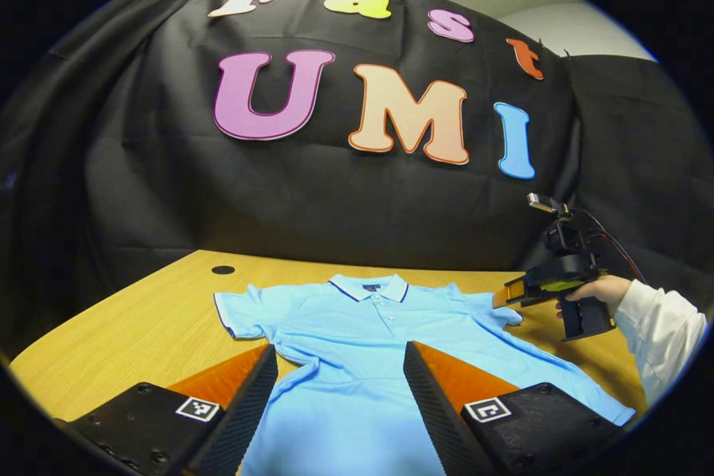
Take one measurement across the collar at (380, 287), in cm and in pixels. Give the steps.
Actual size ≈ 15.2 cm
Opposite edges: (334, 286), (407, 288)
Size in pixels = √((407 − 334)² + (288 − 286)²) = 73 px
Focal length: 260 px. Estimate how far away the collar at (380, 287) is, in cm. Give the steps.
Depth = focal length × actual size ÷ size in pixels = 260 × 15.2 ÷ 73 = 54.1 cm
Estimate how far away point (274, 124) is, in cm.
54.1
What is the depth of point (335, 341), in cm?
29.6
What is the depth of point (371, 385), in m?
0.219
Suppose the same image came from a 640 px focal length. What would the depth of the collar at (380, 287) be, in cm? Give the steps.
Depth = focal length × actual size ÷ size in pixels = 640 × 15.2 ÷ 73 = 133.3 cm
